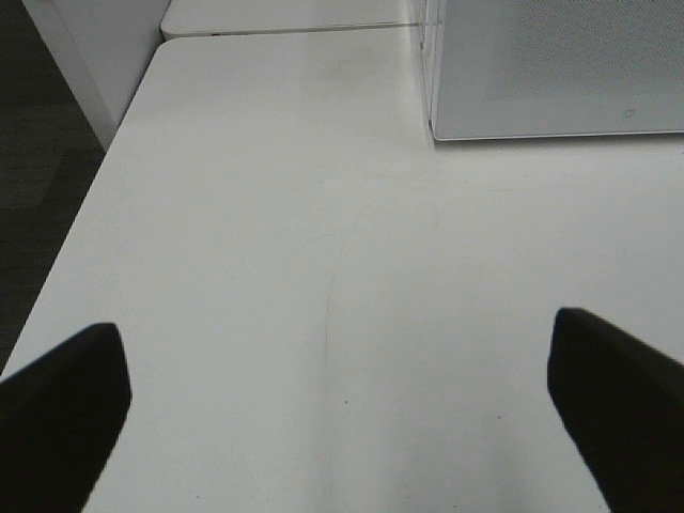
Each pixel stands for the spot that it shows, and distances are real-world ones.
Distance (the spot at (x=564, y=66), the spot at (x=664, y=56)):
8cm.
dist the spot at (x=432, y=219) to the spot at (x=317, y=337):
16cm.
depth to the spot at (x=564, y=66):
46cm.
